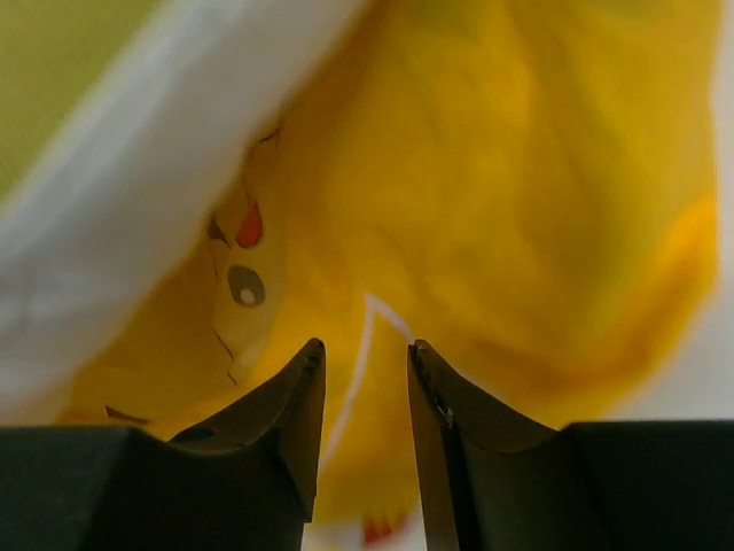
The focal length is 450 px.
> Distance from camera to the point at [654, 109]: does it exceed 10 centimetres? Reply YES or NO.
YES
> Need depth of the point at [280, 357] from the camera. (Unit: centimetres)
about 18.4 centimetres
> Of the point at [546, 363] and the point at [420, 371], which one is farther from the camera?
the point at [546, 363]
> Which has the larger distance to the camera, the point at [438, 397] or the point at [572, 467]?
the point at [438, 397]
